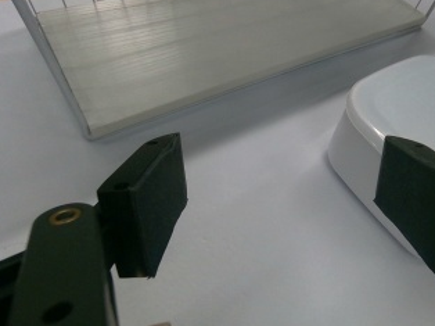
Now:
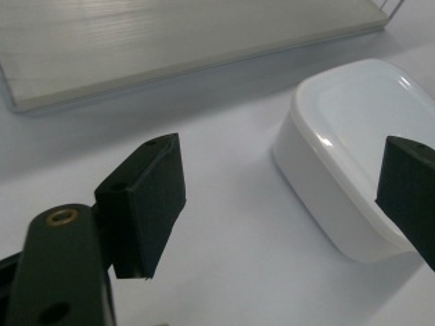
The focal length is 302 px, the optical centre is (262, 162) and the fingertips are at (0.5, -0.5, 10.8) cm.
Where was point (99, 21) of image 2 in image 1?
[152, 52]
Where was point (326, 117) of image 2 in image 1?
[384, 115]
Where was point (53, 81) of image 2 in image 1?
[119, 108]
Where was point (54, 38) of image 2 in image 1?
[116, 71]
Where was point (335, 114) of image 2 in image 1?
[394, 112]
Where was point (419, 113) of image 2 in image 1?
out of view
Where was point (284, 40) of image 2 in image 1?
[325, 49]
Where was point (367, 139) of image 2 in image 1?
[430, 134]
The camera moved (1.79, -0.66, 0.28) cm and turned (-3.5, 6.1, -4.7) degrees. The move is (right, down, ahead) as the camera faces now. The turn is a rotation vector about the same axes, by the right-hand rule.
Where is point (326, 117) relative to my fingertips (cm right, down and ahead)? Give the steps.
In image 1: (384, 115)
Lens distortion: small
With the camera's turn undone = (384, 115) rotated by (3.5, -6.1, 4.7) degrees = (353, 107)
Shift in x = 353 - 326 = 27 px
Pixels from centre = 353 - 262 = 91 px
Depth = (focal length × move right - pixels from centre × move ahead) / shift = (302 × 1.79 - 91 × 0.28) / 27 = (540.58 - 25.48) / 27 = 515.1 / 27 = 19.1 cm
Right of the camera = (x - centre x) × depth / focal length = (326 - 262) × 19.1 / 302 = 4.0 cm
Down from the camera = (y - centre y) × depth / focal length = (117 - 162) × 19.1 / 302 = -2.8 cm
From the fingertips = (right, down, depth) - fingertips = (4.0, -2.8, 19.1) - (0.5, -0.5, 10.8) = (3.5, -2.3, 8.3) cm
Is that point where the fingertips would close? no
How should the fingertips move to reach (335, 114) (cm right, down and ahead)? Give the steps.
In image 1: (394, 112)
Lens distortion: small
With the camera's turn undone = (394, 112) rotated by (3.5, -6.1, 4.7) degrees = (363, 105)
Shift in x = 363 - 335 = 28 px
Pixels from centre = 363 - 262 = 101 px
Depth = (focal length × move right - pixels from centre × move ahead) / shift = (302 × 1.79 - 101 × 0.28) / 28 = (540.58 - 28.28) / 28 = 512.3 / 28 = 18.3 cm
Right of the camera = (x - centre x) × depth / focal length = (335 - 262) × 18.3 / 302 = 4.4 cm
Down from the camera = (y - centre y) × depth / focal length = (114 - 162) × 18.3 / 302 = -2.9 cm
From the fingertips = (right, down, depth) - fingertips = (4.4, -2.9, 18.3) - (0.5, -0.5, 10.8) = (3.9, -2.4, 7.5) cm
Is that point where the fingertips would close? no
